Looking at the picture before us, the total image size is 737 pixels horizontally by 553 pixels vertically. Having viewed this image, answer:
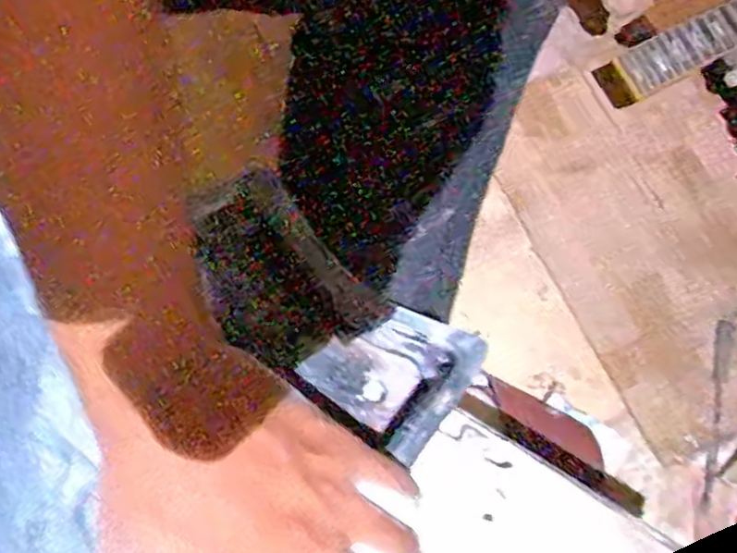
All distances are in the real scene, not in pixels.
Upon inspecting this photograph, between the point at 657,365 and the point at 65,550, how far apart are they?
690 millimetres

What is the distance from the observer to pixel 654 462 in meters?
0.786

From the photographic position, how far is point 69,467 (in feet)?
0.983

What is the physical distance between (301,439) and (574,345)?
1.940 ft

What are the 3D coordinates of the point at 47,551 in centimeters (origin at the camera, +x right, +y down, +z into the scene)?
(-12.9, 11.1, 28.7)

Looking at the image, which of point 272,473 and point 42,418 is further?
point 42,418

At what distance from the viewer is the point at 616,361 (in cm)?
82.1

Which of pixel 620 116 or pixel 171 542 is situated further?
pixel 620 116

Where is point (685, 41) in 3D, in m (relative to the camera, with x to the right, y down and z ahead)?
(0.353, -0.263, 0.838)

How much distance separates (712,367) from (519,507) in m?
0.550

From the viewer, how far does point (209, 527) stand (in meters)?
0.266

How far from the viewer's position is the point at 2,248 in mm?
329

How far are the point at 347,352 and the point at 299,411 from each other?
0.249 ft

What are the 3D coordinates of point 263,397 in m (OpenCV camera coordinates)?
(-0.042, 0.048, 0.292)

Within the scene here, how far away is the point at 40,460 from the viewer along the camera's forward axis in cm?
29.9

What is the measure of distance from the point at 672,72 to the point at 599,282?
24.8 cm

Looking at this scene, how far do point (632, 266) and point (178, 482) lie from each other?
2.341ft

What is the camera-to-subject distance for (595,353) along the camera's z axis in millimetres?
822

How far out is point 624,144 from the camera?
0.918m

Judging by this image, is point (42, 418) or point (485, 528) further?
point (485, 528)

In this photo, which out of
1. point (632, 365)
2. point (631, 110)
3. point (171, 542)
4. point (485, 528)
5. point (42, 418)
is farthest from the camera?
point (631, 110)

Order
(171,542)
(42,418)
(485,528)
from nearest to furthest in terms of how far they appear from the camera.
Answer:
(171,542) → (42,418) → (485,528)

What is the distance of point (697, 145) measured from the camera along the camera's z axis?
3.006 feet
